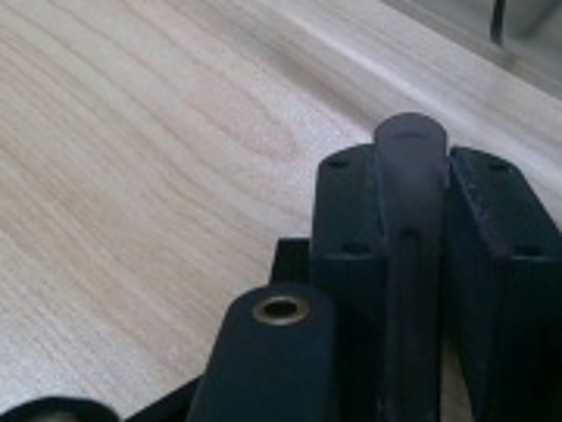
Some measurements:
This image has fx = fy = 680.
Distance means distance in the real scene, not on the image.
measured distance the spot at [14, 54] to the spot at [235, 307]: 10.3 cm.
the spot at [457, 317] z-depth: 8.6 cm.
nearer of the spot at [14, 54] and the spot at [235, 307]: The spot at [235, 307].
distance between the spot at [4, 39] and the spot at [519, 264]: 12.5 cm.
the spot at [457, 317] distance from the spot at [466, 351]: 0.5 cm.
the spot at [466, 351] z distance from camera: 8.2 cm.
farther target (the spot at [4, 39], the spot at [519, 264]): The spot at [4, 39].
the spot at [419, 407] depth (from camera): 8.5 cm.
